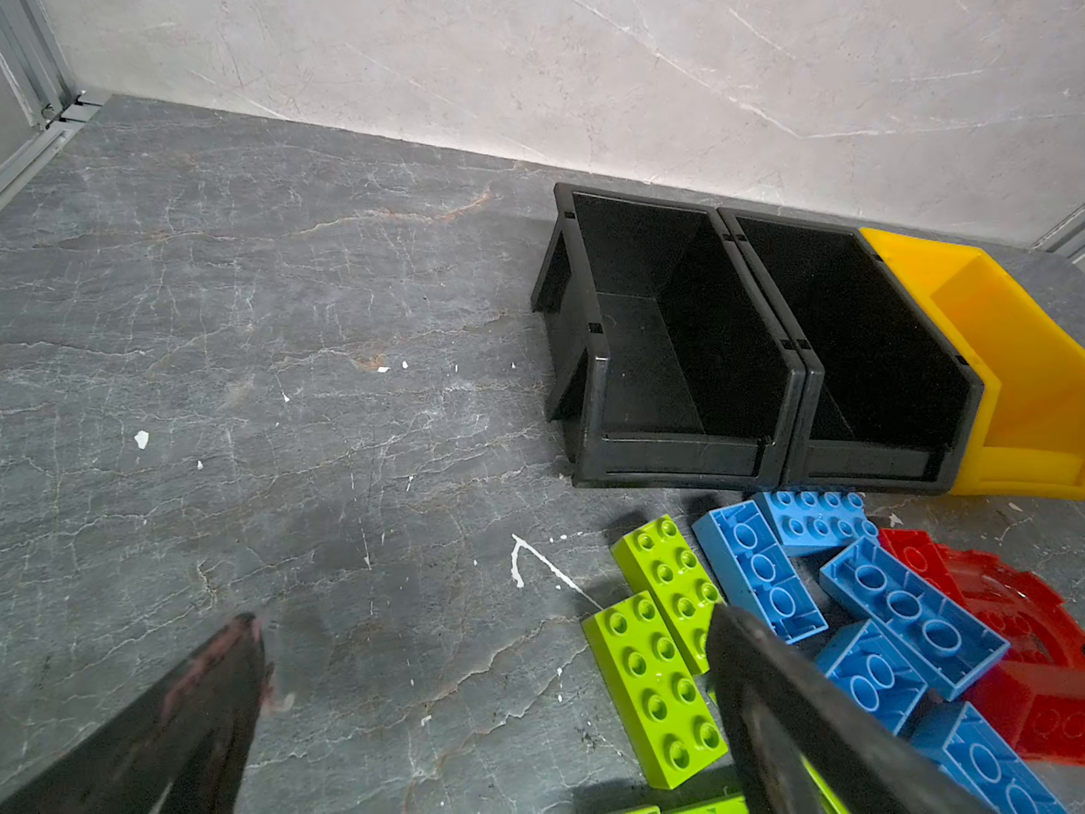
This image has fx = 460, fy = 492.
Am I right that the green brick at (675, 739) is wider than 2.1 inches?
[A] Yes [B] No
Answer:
B
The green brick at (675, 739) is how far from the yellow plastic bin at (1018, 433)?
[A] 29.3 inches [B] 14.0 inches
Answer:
B
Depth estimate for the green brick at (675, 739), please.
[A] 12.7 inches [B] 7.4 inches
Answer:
B
